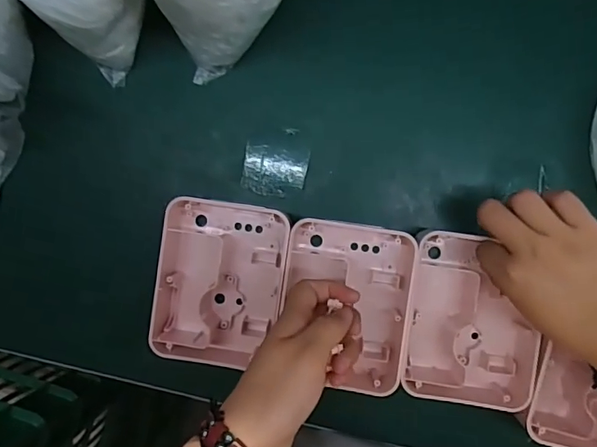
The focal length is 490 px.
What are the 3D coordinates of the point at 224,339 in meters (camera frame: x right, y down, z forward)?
(-0.062, 0.096, 0.412)

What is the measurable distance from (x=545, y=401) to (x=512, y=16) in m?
0.318

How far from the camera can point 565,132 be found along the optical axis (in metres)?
0.392

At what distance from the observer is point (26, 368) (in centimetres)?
55.0

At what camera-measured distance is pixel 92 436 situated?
1.998ft

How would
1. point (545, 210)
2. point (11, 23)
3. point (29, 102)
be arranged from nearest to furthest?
1. point (545, 210)
2. point (11, 23)
3. point (29, 102)

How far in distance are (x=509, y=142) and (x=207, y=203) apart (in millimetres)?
257

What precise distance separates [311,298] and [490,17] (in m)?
0.277

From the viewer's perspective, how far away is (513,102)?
0.406 metres

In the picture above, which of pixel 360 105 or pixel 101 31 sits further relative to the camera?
pixel 360 105

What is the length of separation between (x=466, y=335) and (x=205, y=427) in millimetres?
236

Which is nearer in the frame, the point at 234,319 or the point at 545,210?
the point at 545,210

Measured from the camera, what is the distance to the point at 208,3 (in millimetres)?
319

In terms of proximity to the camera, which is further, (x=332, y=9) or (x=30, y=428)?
(x=30, y=428)

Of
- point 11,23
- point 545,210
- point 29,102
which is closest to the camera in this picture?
point 545,210

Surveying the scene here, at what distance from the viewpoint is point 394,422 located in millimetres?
432

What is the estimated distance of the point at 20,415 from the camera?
0.452m

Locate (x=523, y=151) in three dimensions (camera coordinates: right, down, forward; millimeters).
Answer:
(185, -60, 403)

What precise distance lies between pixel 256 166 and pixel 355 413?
0.230m

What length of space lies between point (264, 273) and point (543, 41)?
295mm

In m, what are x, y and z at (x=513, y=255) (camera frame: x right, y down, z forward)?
(0.143, 0.021, 0.327)

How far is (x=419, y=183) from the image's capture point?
415 mm

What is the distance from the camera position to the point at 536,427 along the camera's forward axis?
1.229ft
